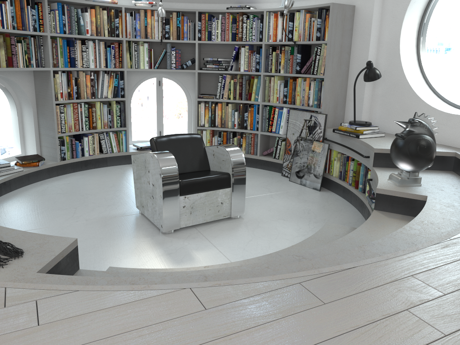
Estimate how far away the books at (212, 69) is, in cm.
550.1
